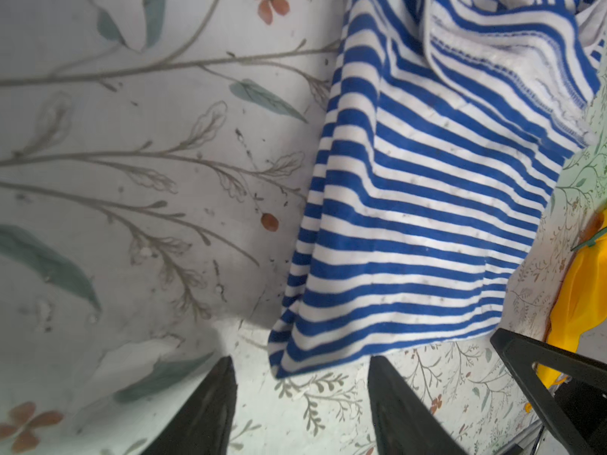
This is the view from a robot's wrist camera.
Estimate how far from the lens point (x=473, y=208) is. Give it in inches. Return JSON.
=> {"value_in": 5.1}
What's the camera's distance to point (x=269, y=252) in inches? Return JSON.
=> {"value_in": 3.8}
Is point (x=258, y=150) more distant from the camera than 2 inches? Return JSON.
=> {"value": true}
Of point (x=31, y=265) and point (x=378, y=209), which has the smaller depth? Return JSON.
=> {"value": "point (x=31, y=265)"}
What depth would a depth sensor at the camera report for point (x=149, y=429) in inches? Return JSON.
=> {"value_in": 3.5}
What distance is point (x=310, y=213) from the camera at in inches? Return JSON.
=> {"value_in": 3.8}
